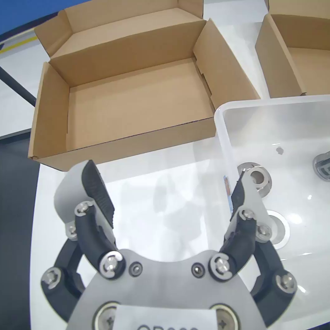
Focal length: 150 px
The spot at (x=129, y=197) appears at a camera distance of 23.8 cm.
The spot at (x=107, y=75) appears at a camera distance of 31.7 cm.
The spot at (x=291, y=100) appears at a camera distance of 15.8 cm.
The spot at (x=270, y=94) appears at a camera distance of 27.2 cm.
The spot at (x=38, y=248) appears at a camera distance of 22.6 cm.
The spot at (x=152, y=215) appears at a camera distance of 22.5 cm.
